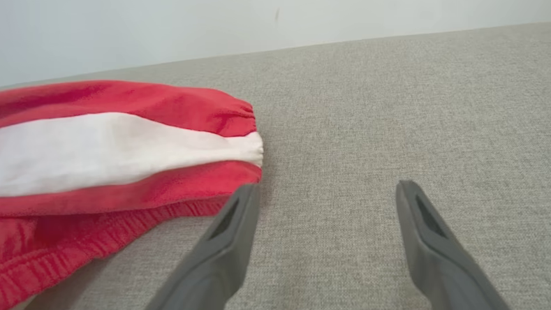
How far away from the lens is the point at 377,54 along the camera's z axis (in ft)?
1.09

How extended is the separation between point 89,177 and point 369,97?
0.609 ft

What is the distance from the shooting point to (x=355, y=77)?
293 millimetres

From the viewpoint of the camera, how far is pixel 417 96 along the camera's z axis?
0.24 meters

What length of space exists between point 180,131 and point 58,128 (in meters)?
0.05

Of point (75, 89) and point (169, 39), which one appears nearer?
point (75, 89)

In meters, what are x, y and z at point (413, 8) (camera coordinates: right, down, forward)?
(0.213, -0.229, 0.522)

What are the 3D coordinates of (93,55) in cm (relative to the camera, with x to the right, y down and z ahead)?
(-31.6, -17.4, 68.7)

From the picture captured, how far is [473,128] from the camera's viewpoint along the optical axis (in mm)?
201

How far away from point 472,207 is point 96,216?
18.5cm

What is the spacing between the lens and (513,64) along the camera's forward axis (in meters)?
0.26

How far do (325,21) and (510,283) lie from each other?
20.35 inches

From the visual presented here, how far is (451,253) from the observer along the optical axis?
0.239ft

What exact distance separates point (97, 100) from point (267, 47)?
0.45 m

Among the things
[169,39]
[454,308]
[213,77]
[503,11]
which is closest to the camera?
[454,308]

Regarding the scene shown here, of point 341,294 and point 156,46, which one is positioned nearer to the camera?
point 341,294

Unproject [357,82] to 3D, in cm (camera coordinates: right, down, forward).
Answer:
(6.8, -6.1, 28.2)

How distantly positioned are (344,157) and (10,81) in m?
0.78

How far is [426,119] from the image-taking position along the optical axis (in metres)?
0.22

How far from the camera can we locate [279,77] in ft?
1.06

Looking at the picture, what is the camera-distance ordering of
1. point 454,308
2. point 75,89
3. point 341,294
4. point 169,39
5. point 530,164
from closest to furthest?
point 454,308 → point 341,294 → point 530,164 → point 75,89 → point 169,39

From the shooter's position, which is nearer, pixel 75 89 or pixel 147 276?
pixel 147 276

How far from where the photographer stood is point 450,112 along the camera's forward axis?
8.68 inches
